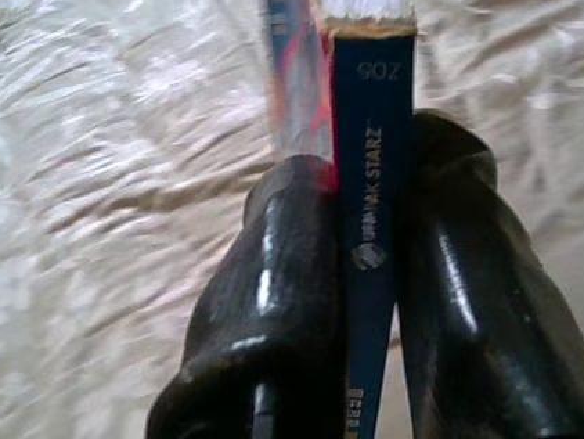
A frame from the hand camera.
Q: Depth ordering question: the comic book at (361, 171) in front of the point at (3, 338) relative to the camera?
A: Yes
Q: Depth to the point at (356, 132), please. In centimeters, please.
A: 7.0 cm
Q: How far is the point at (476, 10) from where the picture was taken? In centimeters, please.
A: 54.0 cm
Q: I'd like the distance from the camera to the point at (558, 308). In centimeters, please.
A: 6.8 cm
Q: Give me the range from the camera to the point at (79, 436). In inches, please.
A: 16.1 in
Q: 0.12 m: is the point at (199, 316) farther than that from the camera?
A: No
